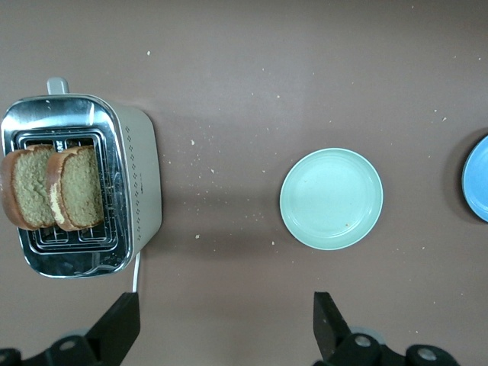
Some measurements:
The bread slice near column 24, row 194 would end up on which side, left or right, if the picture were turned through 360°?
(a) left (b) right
a
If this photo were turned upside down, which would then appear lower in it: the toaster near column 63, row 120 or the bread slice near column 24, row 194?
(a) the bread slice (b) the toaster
b
